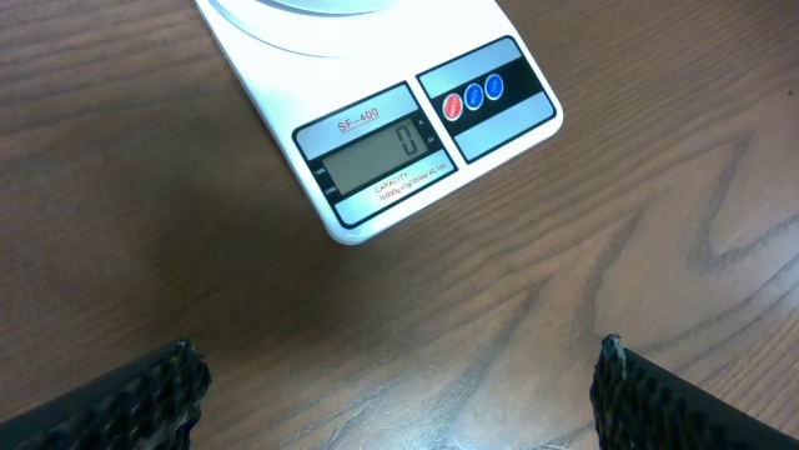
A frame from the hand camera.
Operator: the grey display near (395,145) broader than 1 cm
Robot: Yes
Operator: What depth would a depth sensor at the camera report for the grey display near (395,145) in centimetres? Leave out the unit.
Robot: 21
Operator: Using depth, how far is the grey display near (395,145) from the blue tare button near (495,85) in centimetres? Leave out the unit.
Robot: 7
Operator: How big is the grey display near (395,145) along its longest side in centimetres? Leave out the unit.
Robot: 5
